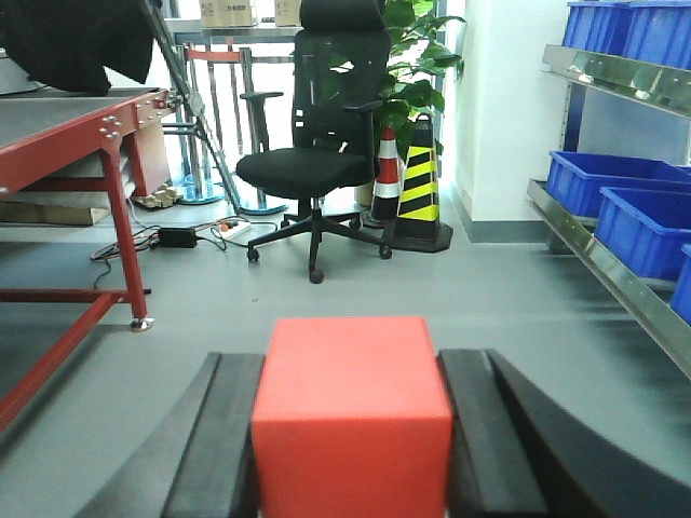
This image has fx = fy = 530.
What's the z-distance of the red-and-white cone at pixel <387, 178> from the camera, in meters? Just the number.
2.676
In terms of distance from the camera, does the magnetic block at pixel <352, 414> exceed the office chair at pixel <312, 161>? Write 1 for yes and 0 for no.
0
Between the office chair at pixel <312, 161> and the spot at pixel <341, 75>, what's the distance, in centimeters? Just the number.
43.7
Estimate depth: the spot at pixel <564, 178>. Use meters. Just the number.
1.972
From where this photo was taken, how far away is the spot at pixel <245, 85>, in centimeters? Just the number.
270.8
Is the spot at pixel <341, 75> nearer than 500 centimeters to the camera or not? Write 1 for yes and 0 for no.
1
